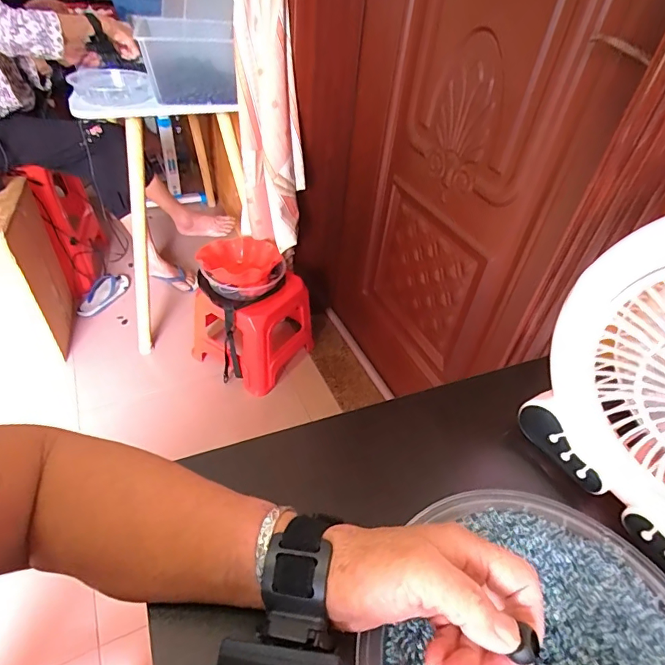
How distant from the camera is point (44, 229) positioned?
1.429 metres

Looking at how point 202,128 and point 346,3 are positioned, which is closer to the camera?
point 346,3

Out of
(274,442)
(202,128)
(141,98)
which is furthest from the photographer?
(202,128)

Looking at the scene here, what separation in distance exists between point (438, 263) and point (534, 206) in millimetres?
296

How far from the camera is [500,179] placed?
0.808 m

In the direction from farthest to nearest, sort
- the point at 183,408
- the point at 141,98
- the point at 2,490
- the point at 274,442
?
the point at 183,408 → the point at 141,98 → the point at 274,442 → the point at 2,490

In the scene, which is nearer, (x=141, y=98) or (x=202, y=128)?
(x=141, y=98)

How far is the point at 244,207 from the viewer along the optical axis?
4.535 ft

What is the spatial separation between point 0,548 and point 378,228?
115.0cm

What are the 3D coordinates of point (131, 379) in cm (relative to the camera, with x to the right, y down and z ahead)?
(-65.9, 15.3, 146.2)

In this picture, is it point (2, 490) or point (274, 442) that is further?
point (274, 442)

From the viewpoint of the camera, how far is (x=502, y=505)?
352 millimetres

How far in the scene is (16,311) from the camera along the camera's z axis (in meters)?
1.271

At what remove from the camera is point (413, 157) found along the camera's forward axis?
1036mm

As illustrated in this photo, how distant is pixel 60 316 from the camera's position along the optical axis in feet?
4.859

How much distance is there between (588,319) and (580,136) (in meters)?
0.449

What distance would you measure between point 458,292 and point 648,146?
0.599 m

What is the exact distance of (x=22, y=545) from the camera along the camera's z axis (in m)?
0.291

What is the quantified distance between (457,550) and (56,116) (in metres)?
1.605

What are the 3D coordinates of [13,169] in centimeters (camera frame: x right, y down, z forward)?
(-95.9, -48.8, 134.1)

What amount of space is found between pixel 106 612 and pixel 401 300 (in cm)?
99.0

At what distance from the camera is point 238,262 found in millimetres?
1359

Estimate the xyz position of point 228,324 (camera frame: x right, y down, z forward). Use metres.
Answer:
(-0.298, -0.024, 1.283)
